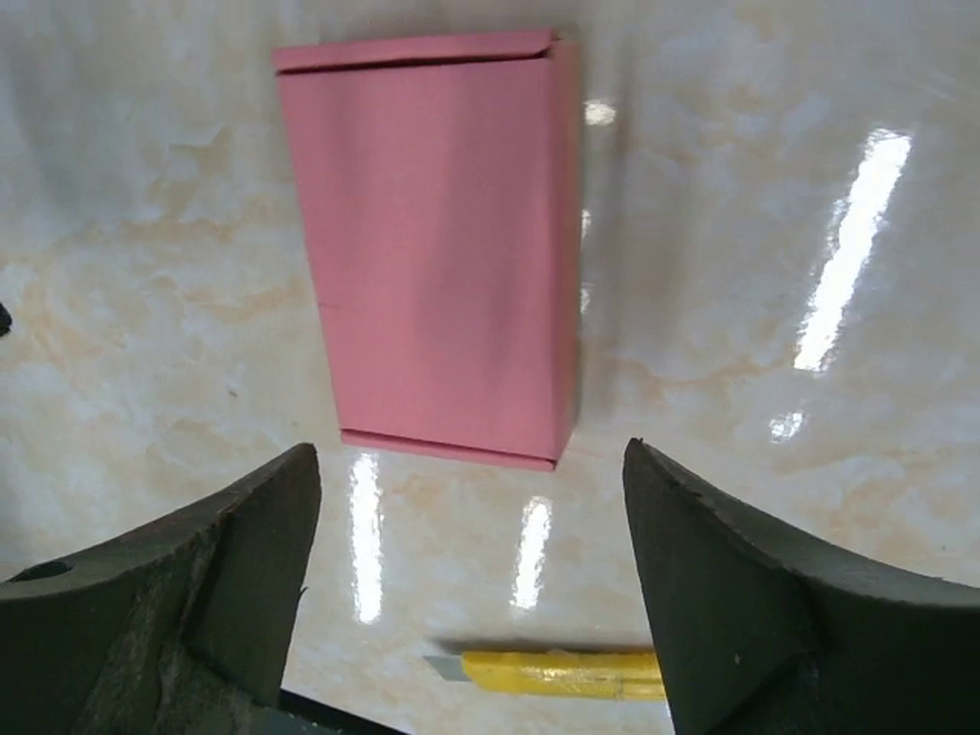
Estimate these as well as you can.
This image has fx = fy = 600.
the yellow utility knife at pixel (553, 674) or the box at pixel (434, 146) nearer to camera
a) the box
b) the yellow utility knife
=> a)
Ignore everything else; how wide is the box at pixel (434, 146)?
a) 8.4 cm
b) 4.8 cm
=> a)
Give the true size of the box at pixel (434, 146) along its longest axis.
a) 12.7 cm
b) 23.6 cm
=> a)
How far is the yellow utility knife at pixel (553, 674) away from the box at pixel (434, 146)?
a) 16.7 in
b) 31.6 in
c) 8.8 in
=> c)
